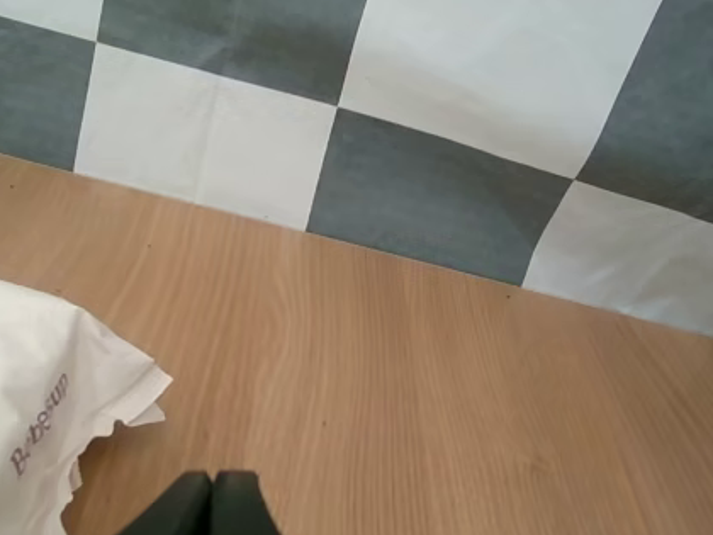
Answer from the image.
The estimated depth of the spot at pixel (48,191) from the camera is 390 millimetres.
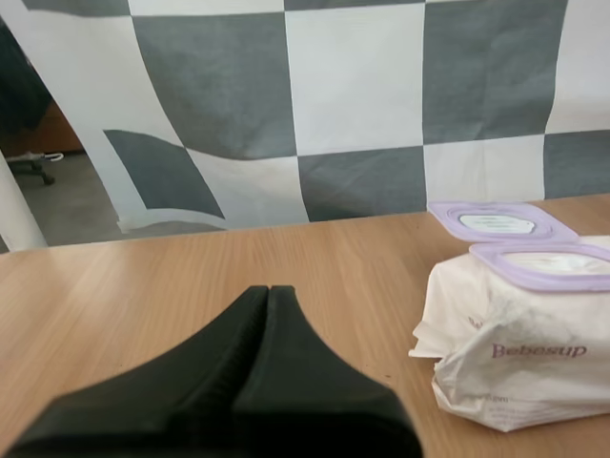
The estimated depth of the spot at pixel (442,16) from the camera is 411 millimetres.
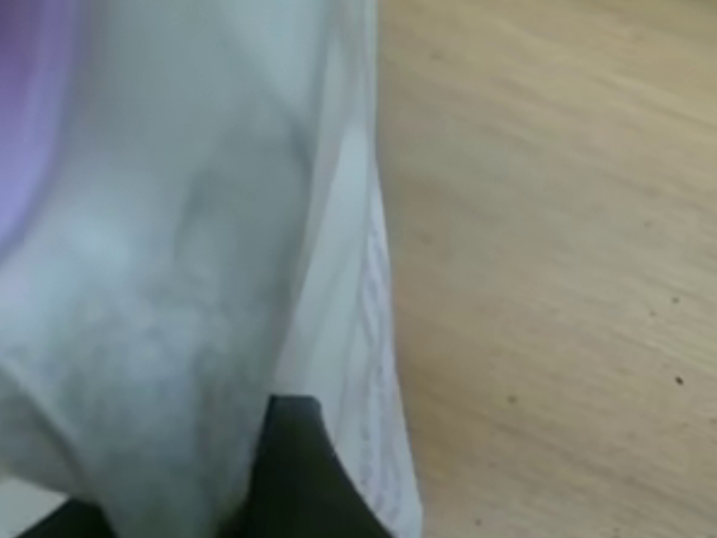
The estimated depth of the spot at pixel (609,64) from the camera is 190 millimetres.
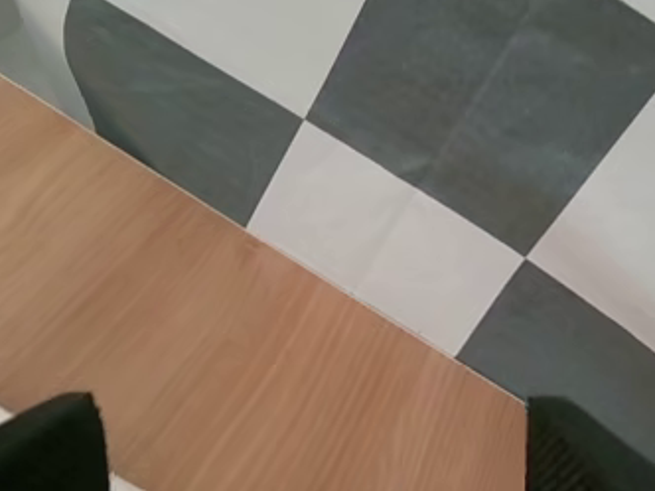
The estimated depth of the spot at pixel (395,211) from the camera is 464 millimetres.
